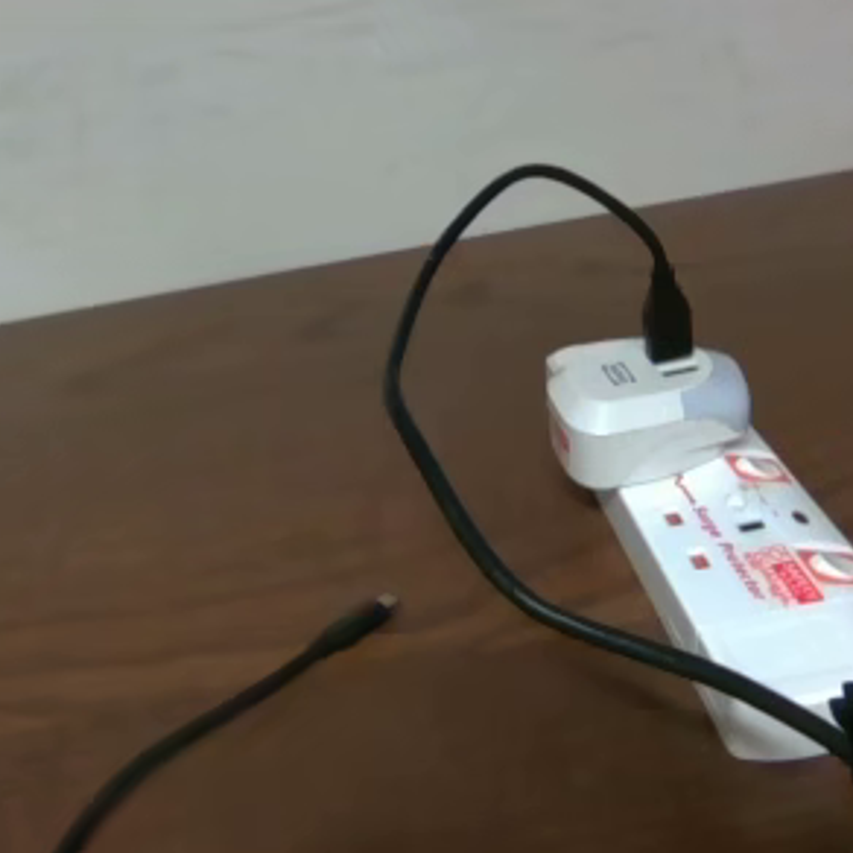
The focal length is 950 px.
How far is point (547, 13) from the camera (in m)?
0.55
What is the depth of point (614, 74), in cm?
57.3
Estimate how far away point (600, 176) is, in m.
0.61
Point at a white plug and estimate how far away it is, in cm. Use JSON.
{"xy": [644, 419], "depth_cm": 33.0}
